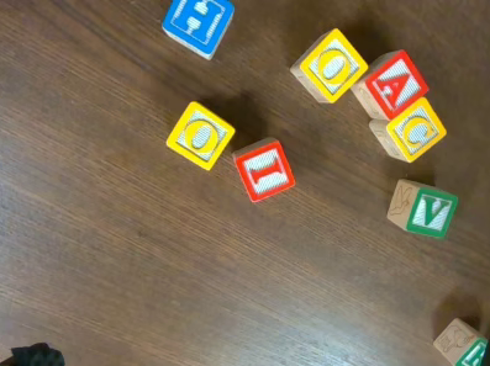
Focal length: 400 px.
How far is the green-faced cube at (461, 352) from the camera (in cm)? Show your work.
Actual size ≈ 3.4 cm
Endpoints: (452, 365), (478, 333)
Apparent size = sqrt((478 - 452)^2 + (365 - 333)^2) = 41 px
Depth = focal length * actual size / apparent size = 400 * 3.4 / 41 = 33.2 cm
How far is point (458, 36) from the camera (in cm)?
26.3
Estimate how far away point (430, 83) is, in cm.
27.0
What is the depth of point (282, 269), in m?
0.298
